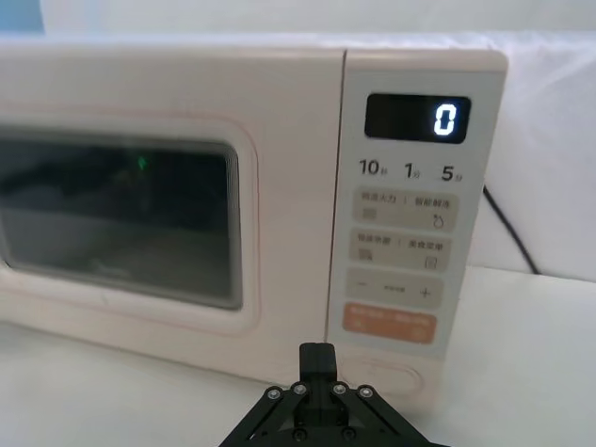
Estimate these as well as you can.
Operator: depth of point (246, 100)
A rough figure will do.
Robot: 22 cm.
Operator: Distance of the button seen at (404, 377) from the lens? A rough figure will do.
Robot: 26 cm.
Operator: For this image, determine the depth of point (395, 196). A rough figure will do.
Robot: 22 cm.
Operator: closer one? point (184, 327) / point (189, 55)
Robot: Point (189, 55).
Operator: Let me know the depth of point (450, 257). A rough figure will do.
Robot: 22 cm.
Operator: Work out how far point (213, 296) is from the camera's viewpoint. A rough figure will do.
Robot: 29 cm.
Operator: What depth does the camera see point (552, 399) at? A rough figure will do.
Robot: 29 cm.
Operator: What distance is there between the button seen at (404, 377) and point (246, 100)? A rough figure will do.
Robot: 21 cm.
